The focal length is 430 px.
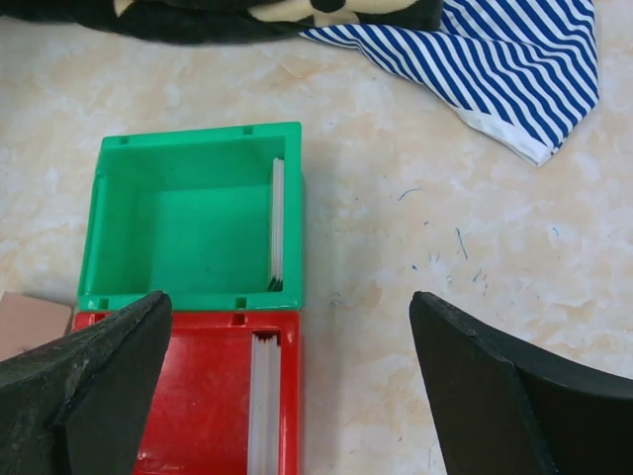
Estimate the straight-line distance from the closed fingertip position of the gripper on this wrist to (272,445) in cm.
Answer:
13.7

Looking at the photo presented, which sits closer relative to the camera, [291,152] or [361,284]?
[291,152]

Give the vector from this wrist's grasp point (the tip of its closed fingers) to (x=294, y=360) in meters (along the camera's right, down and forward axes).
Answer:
(-0.004, 0.047, 0.088)

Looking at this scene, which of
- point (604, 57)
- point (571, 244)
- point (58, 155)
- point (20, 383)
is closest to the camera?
point (20, 383)

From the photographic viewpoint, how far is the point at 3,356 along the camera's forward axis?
12.72 inches

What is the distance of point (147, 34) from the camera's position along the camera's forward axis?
1.306 feet

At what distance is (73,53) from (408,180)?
35.8 cm

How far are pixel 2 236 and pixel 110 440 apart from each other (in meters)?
0.369

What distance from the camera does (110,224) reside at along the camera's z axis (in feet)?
1.060

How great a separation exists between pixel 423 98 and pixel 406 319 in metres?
0.180

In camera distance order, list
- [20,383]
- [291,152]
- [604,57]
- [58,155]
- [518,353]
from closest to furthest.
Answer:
[20,383] < [518,353] < [291,152] < [604,57] < [58,155]

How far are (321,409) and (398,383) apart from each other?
0.056 m

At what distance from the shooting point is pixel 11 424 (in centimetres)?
6.3

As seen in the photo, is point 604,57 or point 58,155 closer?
point 604,57

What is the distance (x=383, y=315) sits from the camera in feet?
1.021

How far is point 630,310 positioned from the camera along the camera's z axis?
0.951ft

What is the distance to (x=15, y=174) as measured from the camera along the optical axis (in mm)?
392

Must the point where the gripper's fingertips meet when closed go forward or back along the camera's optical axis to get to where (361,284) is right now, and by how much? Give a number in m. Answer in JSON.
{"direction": "forward", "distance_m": 0.171}

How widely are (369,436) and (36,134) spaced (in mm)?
402

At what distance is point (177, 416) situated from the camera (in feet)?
1.018

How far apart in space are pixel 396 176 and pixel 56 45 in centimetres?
37.4

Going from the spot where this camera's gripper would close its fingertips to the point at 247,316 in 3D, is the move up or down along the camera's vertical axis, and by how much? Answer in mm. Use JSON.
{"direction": "down", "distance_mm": 24}

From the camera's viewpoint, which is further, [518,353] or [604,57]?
[604,57]

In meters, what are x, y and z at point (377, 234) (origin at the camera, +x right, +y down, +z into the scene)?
(0.046, -0.003, 0.329)

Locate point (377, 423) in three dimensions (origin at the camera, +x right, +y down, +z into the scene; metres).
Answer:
(0.042, 0.127, 0.292)

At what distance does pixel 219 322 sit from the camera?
24.5 centimetres

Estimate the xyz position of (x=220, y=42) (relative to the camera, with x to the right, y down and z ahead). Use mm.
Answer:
(-90, -182, 395)
